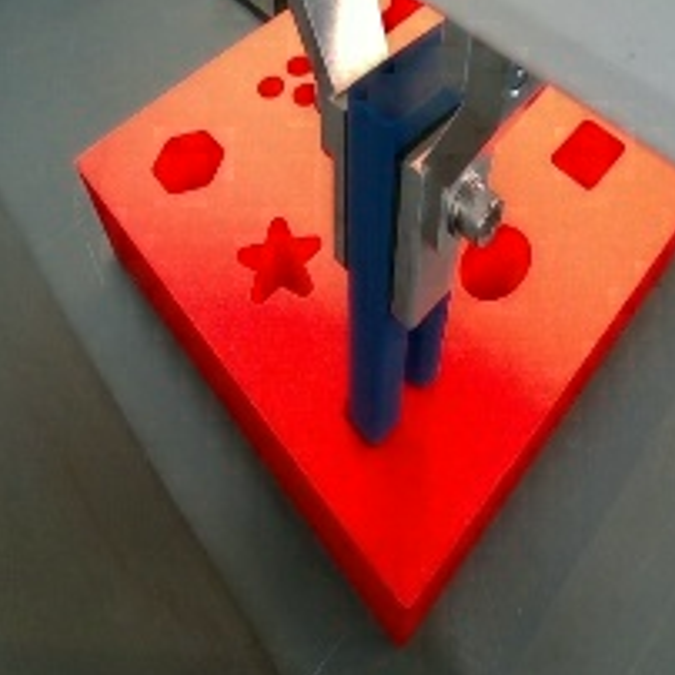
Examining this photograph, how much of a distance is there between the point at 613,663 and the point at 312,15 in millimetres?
205

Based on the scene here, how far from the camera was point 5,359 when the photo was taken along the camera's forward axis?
0.25 meters

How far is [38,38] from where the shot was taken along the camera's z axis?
0.41 metres

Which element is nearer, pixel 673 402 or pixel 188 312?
pixel 188 312

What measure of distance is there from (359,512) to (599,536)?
0.12 meters

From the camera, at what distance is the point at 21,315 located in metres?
0.26

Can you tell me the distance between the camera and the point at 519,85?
3.64 inches

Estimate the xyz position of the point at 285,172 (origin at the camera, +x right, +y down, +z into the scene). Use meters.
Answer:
(-0.025, -0.060, 0.257)

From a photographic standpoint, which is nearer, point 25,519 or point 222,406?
point 25,519

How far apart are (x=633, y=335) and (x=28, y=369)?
297mm

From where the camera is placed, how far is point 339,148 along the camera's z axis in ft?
0.41

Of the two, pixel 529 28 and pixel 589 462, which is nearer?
pixel 529 28

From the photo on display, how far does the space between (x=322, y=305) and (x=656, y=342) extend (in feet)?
0.58

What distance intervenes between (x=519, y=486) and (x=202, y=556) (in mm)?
142

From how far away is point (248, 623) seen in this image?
211 millimetres

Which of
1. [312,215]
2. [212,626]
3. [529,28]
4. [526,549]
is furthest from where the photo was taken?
[312,215]

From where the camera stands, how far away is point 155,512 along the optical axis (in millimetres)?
219

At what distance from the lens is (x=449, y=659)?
0.661ft

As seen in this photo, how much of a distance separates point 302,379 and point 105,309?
0.466 feet

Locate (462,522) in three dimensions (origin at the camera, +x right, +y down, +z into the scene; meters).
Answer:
(0.043, 0.048, 0.177)

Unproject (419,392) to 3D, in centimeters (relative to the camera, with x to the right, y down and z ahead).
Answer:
(3.2, 1.6, 20.0)

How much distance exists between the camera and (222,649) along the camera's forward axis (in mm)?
193

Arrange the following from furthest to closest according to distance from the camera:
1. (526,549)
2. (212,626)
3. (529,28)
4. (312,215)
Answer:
(312,215) → (526,549) → (212,626) → (529,28)
